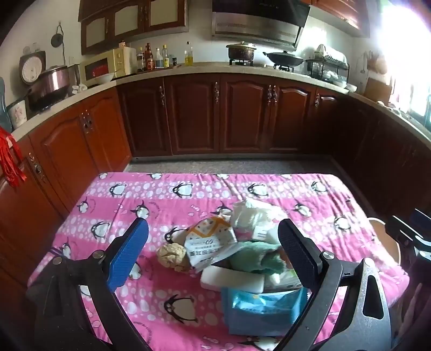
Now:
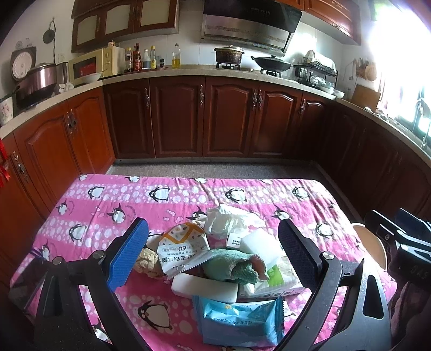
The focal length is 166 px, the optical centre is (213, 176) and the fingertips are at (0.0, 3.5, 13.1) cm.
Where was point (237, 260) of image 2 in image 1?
[266, 250]
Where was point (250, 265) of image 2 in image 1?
[279, 254]
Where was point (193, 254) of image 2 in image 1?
[220, 247]
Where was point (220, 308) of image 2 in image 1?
[248, 298]
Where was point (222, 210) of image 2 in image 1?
[249, 204]
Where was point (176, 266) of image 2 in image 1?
[204, 259]
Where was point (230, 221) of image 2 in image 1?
[256, 215]
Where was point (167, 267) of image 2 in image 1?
[195, 261]
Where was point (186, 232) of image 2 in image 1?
[213, 226]
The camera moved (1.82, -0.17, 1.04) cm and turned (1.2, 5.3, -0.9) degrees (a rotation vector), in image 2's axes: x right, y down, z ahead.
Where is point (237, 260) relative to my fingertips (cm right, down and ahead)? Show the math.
In image 1: (266, 250)
Lens distortion: too large to triangulate
Depth ~ 17.1 cm
Right of the camera ~ 2.7 cm
Down from the camera ~ 9.5 cm
Offset = (right, down, depth) - fingertips = (2.7, 9.5, 17.1) - (0.0, 3.5, 13.1) = (2.7, 6.0, 4.0) cm
Between the fingers? no
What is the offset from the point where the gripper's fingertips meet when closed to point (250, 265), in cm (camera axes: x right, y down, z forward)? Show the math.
In image 1: (279, 254)
Lens distortion: too large to triangulate
Depth ~ 16.8 cm
Right of the camera ~ 4.3 cm
Down from the camera ~ 10.1 cm
Offset = (right, down, depth) - fingertips = (4.3, 10.1, 16.8) - (0.0, 3.5, 13.1) = (4.3, 6.6, 3.7) cm
Between the fingers? no
